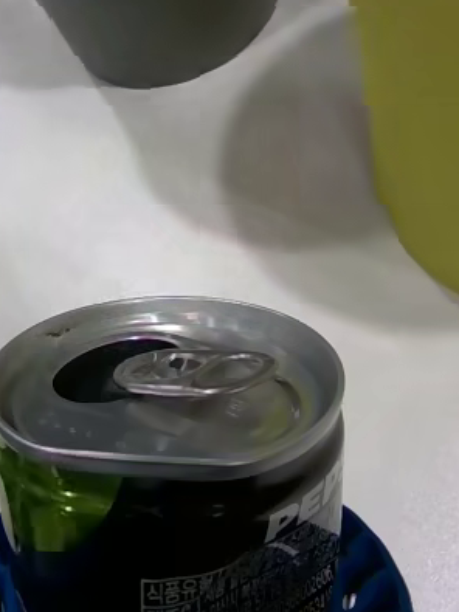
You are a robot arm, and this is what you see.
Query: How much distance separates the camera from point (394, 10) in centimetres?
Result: 18
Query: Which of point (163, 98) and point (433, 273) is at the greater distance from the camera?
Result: point (163, 98)
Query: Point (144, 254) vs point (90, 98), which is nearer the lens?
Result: point (144, 254)
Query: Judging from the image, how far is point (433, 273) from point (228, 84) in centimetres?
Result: 18
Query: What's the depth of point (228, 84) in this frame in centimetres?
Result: 39
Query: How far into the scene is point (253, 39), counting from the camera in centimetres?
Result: 40
